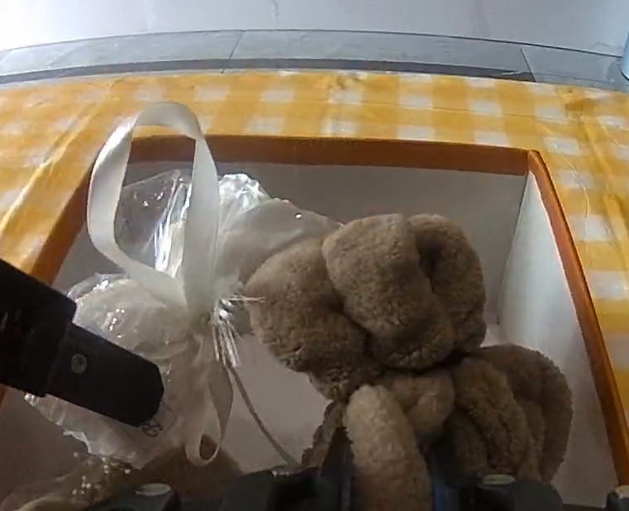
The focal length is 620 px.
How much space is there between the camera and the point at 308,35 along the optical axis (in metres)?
1.67

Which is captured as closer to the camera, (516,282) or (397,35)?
(516,282)

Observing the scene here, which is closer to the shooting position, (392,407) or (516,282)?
(392,407)

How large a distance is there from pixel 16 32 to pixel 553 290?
1.95m

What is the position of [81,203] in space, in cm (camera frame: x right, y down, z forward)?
(-10.6, -2.4, 26.8)

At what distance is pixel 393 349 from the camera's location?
0.446 ft

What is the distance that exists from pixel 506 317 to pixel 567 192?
0.545 feet

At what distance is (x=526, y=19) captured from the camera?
1.59 m

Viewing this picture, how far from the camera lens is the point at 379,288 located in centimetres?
13.4

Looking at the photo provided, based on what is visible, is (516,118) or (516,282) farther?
(516,118)

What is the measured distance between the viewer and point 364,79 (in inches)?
22.53

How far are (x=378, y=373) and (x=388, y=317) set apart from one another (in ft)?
0.05

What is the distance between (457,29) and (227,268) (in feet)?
5.47

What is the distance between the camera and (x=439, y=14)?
1620 mm

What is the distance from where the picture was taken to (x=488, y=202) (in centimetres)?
30.1

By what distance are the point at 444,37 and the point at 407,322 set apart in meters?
1.68

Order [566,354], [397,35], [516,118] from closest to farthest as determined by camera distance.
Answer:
[566,354] → [516,118] → [397,35]

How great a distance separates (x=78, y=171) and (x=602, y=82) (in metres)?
1.44

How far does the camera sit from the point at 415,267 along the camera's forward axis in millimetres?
137

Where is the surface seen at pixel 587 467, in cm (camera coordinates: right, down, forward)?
(9.3, 7.3, 19.0)

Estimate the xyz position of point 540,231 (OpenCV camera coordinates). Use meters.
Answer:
(0.102, -0.012, 0.268)

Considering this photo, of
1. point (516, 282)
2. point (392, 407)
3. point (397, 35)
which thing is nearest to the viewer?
point (392, 407)

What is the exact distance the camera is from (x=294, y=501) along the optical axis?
0.294ft
